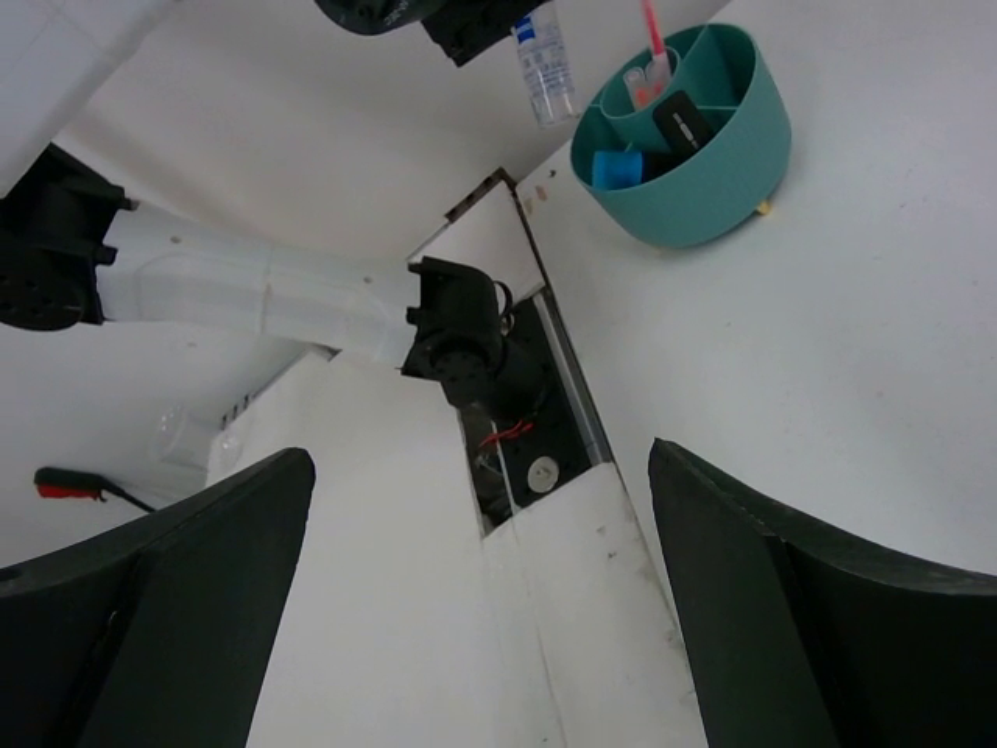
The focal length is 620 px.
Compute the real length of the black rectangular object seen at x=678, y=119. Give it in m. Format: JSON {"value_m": 0.038}
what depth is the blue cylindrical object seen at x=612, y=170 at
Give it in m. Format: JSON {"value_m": 0.429}
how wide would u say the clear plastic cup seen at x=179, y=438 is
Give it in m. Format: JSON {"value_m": 0.077}
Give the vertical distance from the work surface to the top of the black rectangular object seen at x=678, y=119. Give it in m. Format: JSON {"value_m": 0.128}
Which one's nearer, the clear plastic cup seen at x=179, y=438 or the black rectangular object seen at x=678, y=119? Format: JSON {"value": "black rectangular object"}
